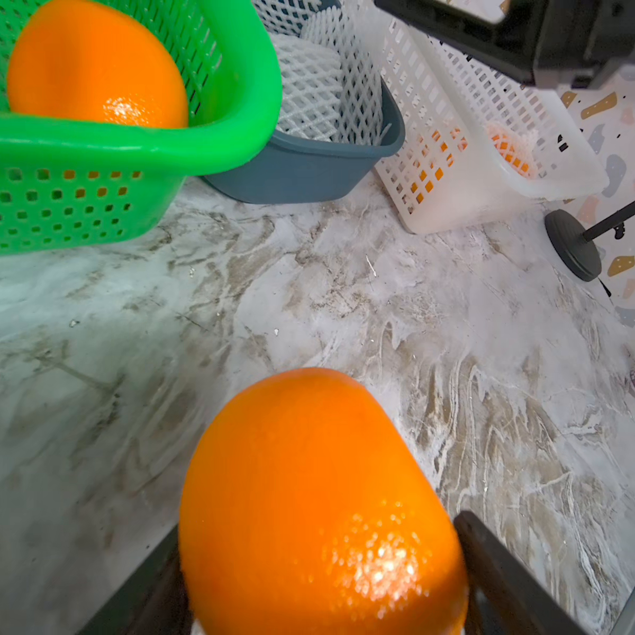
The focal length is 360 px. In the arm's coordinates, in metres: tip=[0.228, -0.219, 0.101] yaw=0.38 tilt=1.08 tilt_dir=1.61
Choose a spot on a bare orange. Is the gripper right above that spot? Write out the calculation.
Bare orange: pixel (318, 483)
Where the gripper would land: (325, 531)
Gap right in the image ≈ -0.018 m
Gap up in the image ≈ 0.007 m
Image right, in the arm's axes = (cos(yaw), sin(yaw)) = (cos(0.38), sin(0.38)) = (0.929, 0.371)
Image up, in the arm's axes = (-sin(yaw), cos(yaw)) = (-0.371, 0.929)
Move = gap right × image right + gap up × image up = -0.018 × (0.929, 0.371) + 0.007 × (-0.371, 0.929) = (-0.019, 0.000) m
Target = tip + move = (0.228, -0.219) + (-0.019, 0.000) = (0.209, -0.219) m
Distance to move = √((-0.019)² + 0.000²) = 0.019 m
Lined up (within 0.02 m)? 0.019 < 0.02, so yes
